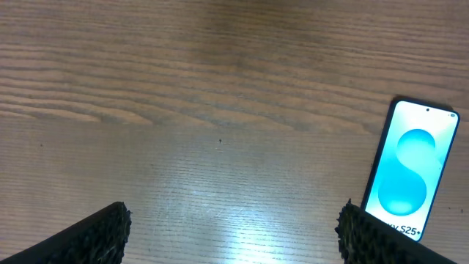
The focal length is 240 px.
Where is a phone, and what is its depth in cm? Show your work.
Position in the image: (422, 122)
Edge pixels: (376, 155), (441, 176)
Apparent span = √((441 - 376)² + (176 - 155)²) = 68 px
True span ≈ 7.7 cm
Depth = focal length × true span / apparent span = 240 × 7.7 / 68 = 27.2 cm
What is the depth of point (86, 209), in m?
0.28
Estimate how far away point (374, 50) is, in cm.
26.4
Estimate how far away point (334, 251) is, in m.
0.29
